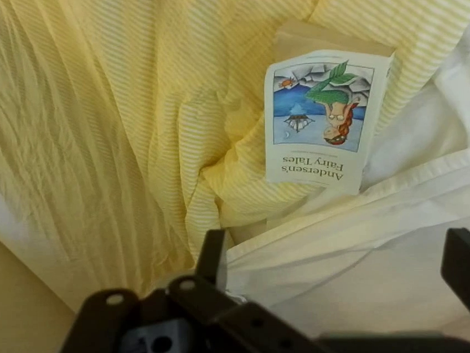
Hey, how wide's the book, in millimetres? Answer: 127 millimetres
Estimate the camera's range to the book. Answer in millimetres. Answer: 433 millimetres
